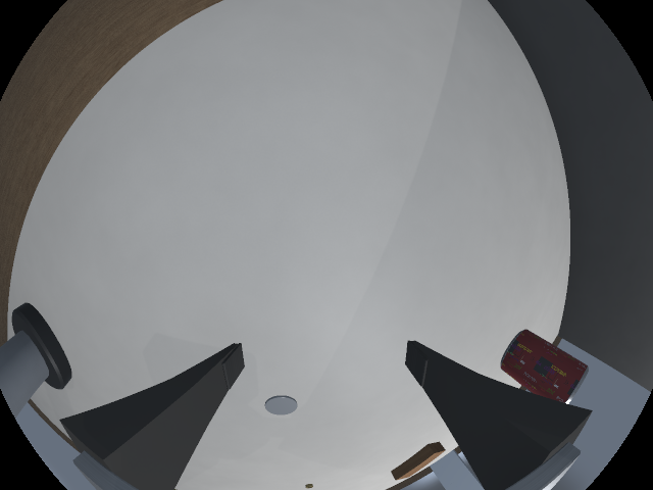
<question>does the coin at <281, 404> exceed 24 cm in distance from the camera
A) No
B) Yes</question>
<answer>A</answer>
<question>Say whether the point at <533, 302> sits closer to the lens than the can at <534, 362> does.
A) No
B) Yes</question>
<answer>A</answer>
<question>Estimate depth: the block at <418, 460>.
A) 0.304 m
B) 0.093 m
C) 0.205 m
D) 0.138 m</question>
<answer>C</answer>
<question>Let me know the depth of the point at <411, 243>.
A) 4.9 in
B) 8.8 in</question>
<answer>A</answer>
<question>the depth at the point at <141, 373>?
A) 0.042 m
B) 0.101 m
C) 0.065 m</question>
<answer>B</answer>
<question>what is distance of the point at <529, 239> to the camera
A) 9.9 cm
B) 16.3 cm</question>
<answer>B</answer>
